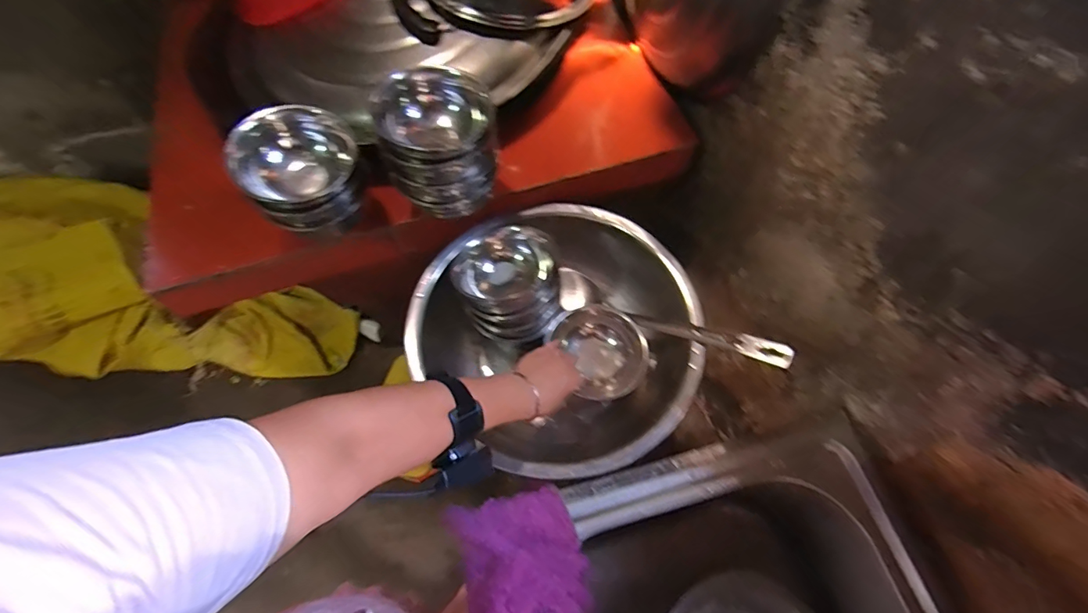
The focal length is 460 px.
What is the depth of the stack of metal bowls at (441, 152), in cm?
56.2
